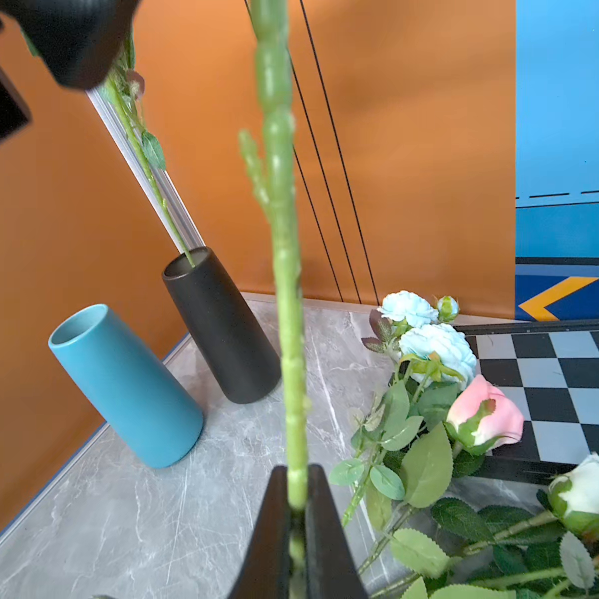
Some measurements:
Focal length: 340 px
(1) How far past the fingertips, in the pointing direction, is the teal vase at 113,367?
a. 9 in
b. 26 in
c. 16 in
Solution: a. 9 in
(2) How far does the TCP still need to travel forward to reach the level of the pink flower at 485,419?
a. 3 in
b. 6 in
Solution: b. 6 in
(3) Report the distance the black vase at 232,342 lies ahead of the fingertips along the gripper's heading.
a. 12 in
b. 5 in
c. 7 in
Solution: a. 12 in
(4) Relative to the gripper, is the pink flower at 485,419 on the left?
a. Yes
b. No
Solution: b. No
(5) Would you need to slide right to line up with the teal vase at 113,367?
a. Yes
b. No
Solution: b. No
